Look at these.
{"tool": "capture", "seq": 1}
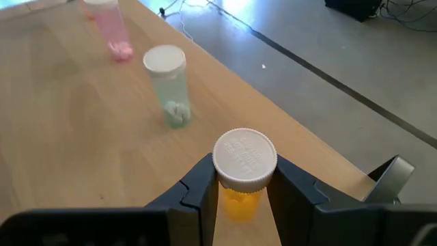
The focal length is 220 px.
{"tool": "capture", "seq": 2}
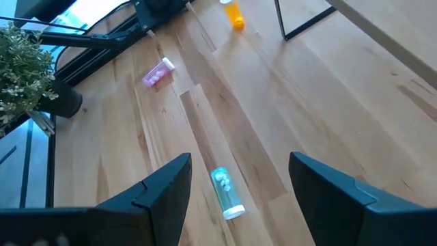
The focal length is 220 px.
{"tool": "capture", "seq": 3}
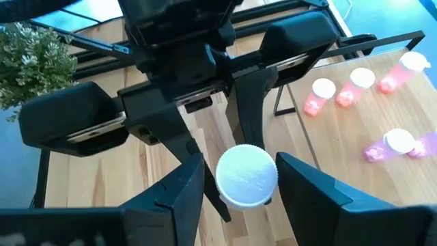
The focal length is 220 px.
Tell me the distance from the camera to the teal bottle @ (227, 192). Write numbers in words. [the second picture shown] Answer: Twenty-nine centimetres
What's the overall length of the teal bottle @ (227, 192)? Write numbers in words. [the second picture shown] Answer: Seven centimetres
